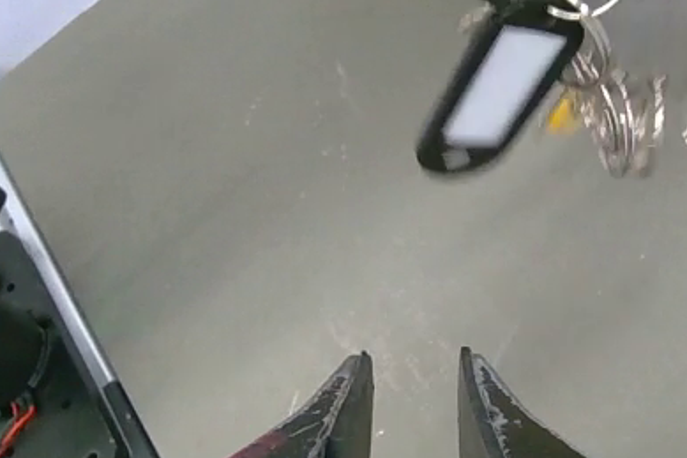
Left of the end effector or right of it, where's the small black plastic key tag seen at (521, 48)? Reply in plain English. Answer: With respect to the fingers, the small black plastic key tag seen at (521, 48) is located on the right.
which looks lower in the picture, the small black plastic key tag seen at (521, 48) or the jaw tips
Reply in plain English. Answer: In the picture, the jaw tips appear lower than the small black plastic key tag seen at (521, 48).
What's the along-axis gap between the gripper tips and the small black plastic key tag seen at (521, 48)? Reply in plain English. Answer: Counting only the direction the gripper points, the small black plastic key tag seen at (521, 48) is ahead of the jaw tips by 3.4 cm.
